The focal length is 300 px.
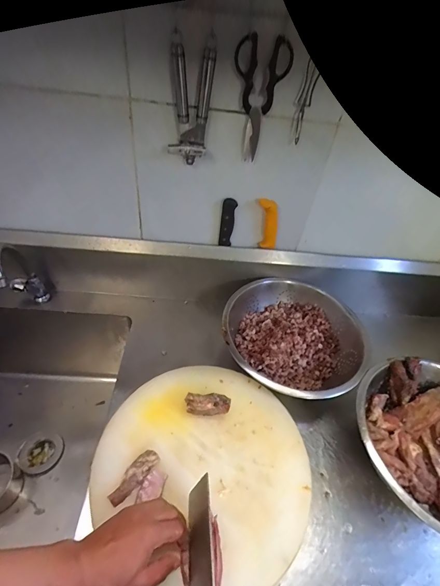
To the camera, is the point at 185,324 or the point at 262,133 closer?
the point at 262,133

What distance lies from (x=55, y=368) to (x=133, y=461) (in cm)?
67.0

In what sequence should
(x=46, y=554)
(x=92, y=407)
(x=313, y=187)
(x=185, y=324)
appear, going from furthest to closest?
(x=92, y=407) → (x=185, y=324) → (x=313, y=187) → (x=46, y=554)

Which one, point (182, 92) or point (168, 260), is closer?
point (182, 92)

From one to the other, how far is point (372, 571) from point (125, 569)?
420 millimetres

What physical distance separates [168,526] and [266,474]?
0.622 feet

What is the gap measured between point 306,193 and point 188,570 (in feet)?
2.332

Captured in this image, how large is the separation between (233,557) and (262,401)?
24.3cm

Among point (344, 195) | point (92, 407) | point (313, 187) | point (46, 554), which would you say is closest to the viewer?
point (46, 554)

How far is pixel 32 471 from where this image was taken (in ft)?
2.860

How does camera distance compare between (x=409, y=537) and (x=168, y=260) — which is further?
(x=168, y=260)

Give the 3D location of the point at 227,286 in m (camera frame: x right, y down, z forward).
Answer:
(0.020, -0.018, 0.859)

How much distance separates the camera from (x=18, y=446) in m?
0.926

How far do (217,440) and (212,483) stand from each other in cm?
7.0

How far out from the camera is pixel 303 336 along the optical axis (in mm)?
737

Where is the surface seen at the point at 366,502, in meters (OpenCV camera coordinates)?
(0.277, 0.397, 0.573)

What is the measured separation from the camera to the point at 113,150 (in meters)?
0.595

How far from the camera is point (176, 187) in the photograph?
74.2 cm

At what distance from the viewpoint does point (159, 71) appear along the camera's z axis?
49.3 cm

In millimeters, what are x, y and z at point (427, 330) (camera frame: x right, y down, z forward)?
(647, 115, 942)

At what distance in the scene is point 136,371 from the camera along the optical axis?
2.351 feet

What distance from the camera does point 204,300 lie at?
0.879 m

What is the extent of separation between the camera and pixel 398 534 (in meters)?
0.548
